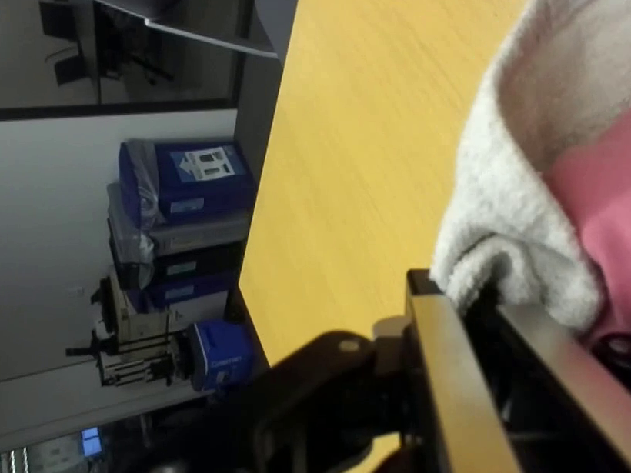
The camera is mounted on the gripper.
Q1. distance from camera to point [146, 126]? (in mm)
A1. 2460 mm

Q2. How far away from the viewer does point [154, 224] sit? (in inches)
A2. 95.5 in

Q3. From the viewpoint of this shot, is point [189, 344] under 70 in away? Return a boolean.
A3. false

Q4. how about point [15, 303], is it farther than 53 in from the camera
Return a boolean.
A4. true

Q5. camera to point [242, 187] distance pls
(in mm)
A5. 2489 mm

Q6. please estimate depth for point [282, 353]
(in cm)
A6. 65.0 cm

